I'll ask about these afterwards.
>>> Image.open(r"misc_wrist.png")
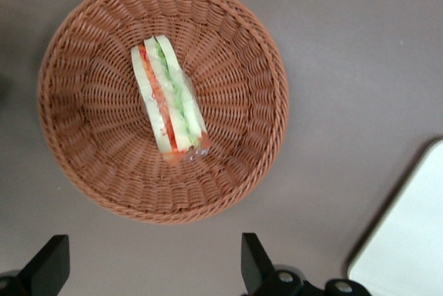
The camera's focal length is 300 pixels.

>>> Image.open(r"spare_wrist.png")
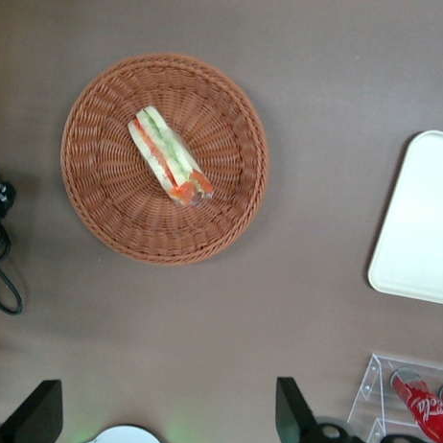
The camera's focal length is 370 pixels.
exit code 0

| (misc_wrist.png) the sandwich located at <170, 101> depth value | 29.9 cm |
